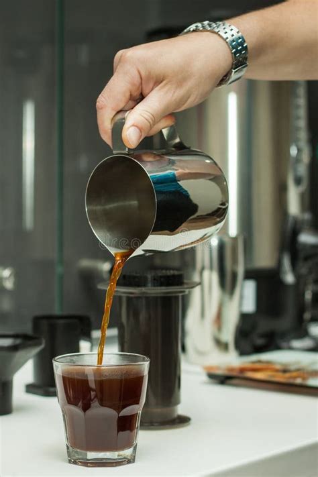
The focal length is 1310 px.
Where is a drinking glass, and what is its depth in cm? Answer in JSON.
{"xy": [101, 405], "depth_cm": 102.9}
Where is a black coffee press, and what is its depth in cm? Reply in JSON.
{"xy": [155, 338], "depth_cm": 118.6}
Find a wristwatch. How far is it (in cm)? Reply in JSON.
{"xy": [232, 44], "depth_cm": 119.9}
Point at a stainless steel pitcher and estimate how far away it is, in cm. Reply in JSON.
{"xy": [155, 196], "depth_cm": 106.2}
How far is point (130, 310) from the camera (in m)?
1.195
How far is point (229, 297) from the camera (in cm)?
158.8
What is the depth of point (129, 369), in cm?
102.9
